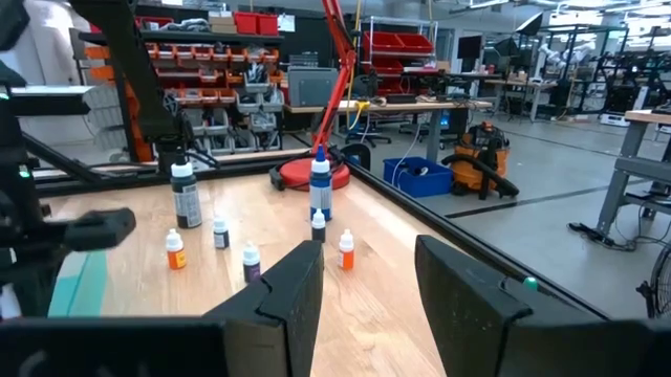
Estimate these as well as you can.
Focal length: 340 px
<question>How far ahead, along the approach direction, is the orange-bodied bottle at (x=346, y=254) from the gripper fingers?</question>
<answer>About 10 inches</answer>
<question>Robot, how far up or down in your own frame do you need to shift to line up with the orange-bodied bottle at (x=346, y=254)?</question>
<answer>Down 6 inches</answer>
